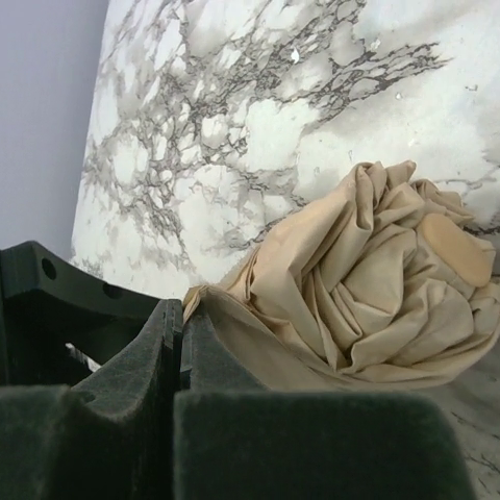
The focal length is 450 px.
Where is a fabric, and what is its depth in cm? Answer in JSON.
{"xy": [359, 304], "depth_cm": 11.8}
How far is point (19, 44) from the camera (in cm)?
63.9
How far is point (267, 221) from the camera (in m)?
0.240
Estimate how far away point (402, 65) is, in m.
0.174
